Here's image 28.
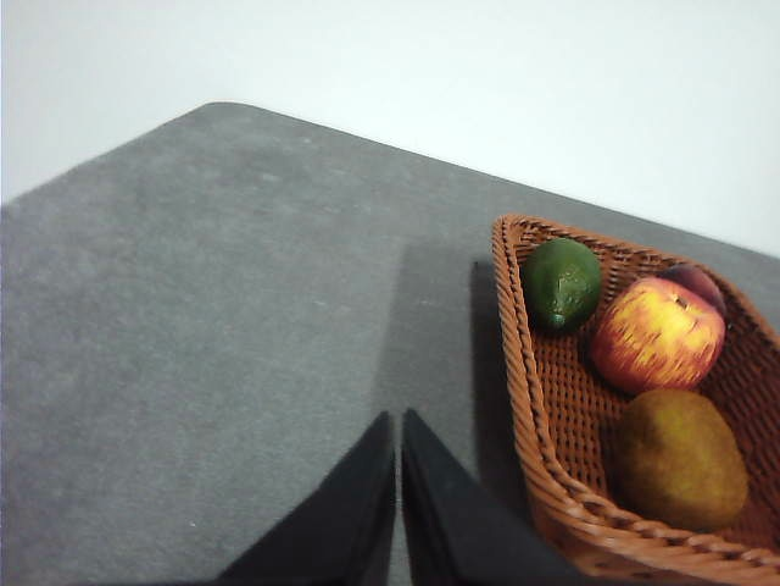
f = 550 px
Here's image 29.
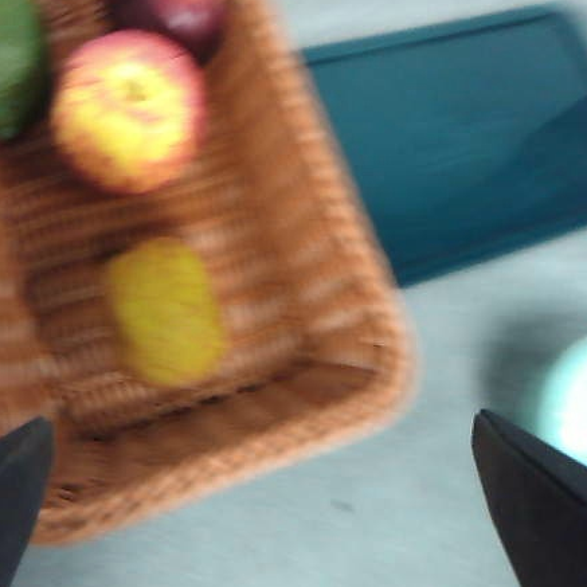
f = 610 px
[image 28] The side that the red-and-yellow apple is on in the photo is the right.
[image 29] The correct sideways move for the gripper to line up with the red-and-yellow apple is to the left.
